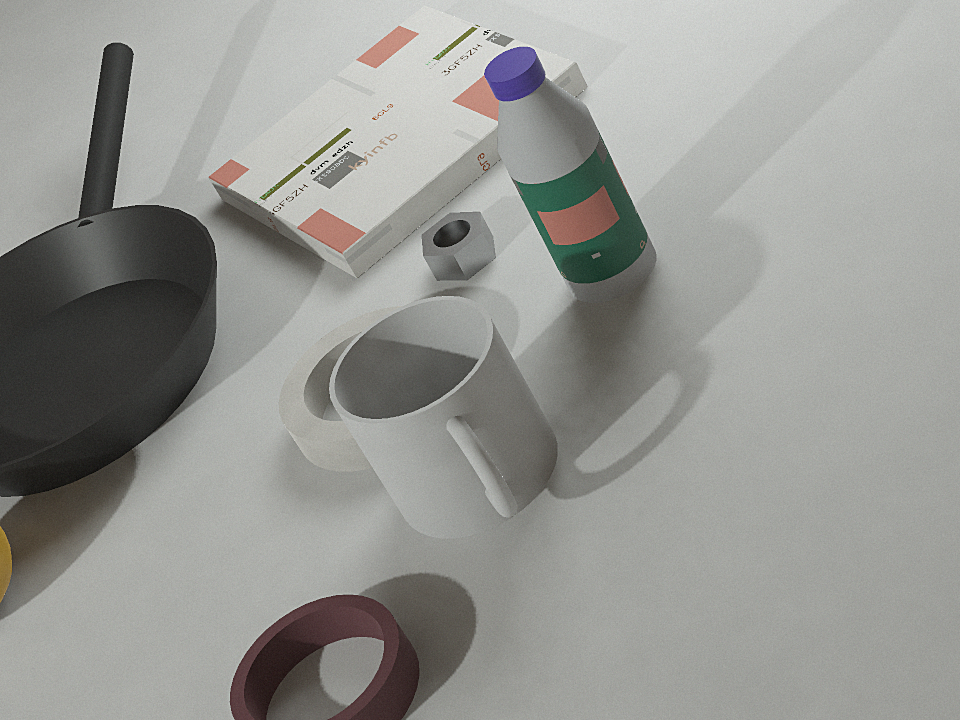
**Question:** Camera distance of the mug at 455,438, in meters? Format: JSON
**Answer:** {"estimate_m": 1.06}

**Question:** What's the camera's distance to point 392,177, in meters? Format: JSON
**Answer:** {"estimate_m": 1.36}

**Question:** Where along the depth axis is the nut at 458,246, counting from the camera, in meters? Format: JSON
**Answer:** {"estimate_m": 1.27}

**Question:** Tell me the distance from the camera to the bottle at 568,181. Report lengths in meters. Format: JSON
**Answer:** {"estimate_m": 1.16}

